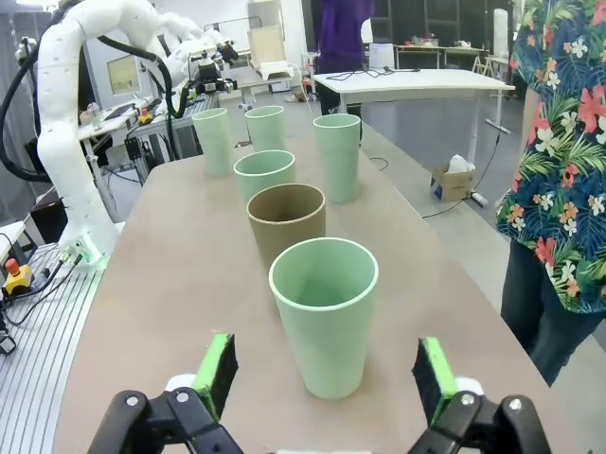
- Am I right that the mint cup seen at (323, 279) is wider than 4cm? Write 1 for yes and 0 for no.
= 1
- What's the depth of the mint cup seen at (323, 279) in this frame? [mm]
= 323
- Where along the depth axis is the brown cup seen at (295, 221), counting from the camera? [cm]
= 33.4
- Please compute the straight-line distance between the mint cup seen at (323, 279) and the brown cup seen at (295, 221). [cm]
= 6.3
